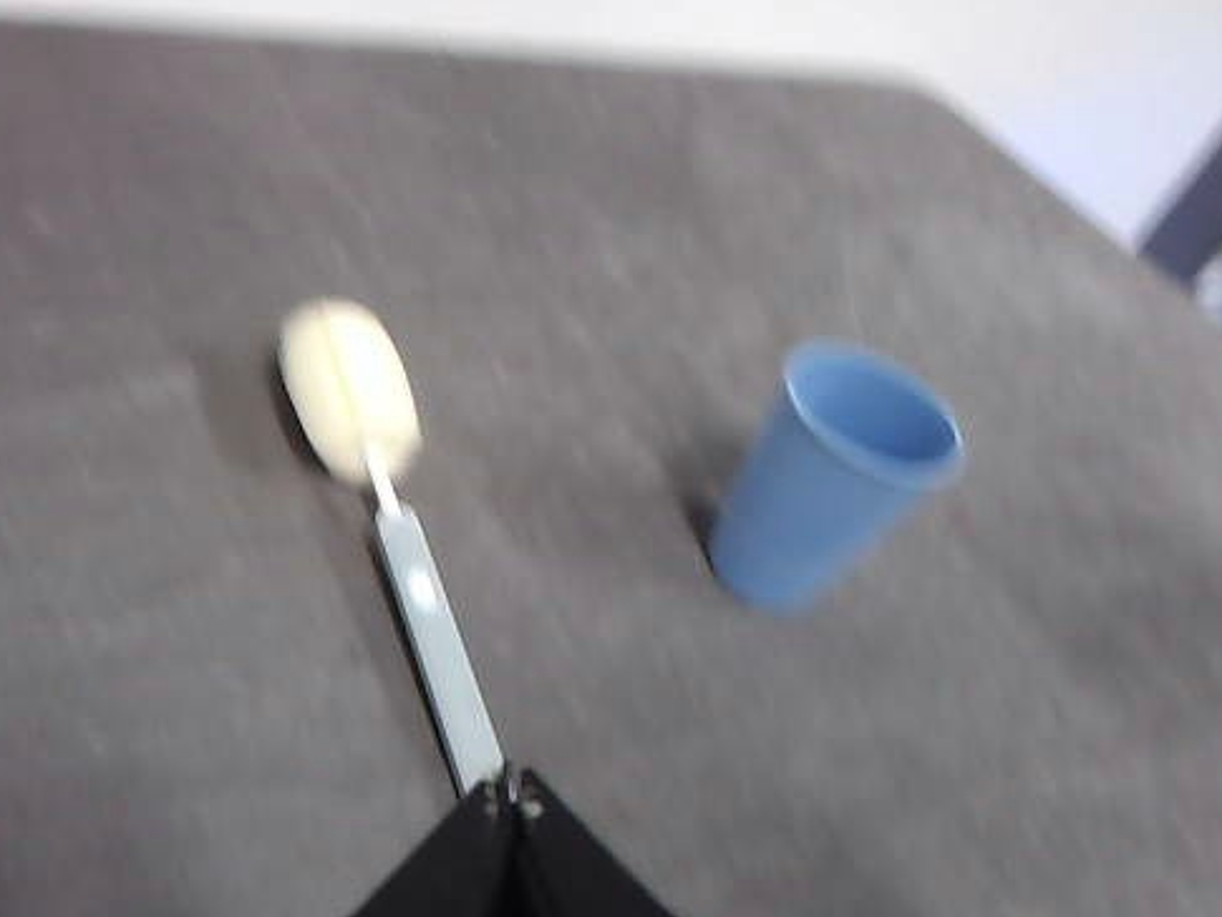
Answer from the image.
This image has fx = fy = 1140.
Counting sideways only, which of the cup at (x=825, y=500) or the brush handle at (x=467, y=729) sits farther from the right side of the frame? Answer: The brush handle
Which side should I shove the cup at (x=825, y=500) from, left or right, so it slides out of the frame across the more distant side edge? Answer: Right
